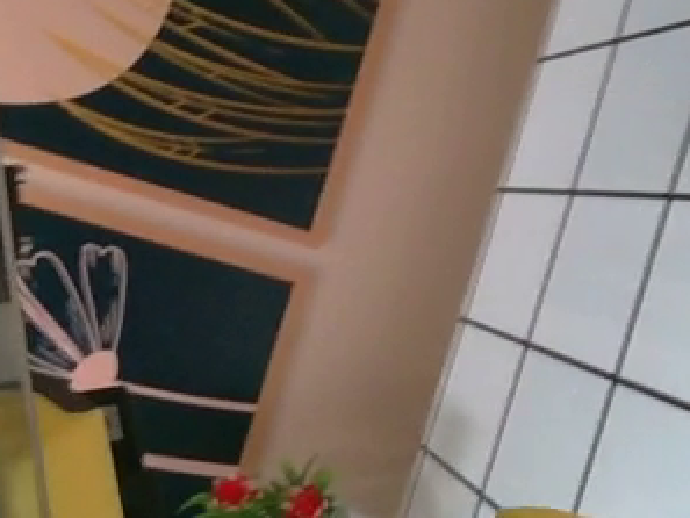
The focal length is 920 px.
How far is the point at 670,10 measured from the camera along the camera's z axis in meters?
0.556

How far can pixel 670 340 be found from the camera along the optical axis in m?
0.476

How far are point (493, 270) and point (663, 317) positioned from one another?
0.200 metres

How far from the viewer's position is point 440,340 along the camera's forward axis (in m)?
0.736

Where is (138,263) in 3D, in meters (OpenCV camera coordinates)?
(-0.164, 0.004, 0.715)

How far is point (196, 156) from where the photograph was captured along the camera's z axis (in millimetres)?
721

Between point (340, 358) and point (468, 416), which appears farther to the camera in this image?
point (340, 358)

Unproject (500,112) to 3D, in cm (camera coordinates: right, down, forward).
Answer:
(12.0, -11.5, 73.9)

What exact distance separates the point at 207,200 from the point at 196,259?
0.047 metres

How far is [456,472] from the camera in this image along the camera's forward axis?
0.644m

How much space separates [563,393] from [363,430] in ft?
0.825

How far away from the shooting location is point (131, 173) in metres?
0.709

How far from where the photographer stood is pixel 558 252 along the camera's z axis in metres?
0.598

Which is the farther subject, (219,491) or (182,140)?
(182,140)

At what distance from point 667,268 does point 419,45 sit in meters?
0.335

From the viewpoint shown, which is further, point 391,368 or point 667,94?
point 391,368

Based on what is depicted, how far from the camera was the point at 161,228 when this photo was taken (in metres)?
0.718

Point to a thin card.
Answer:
(3,421)
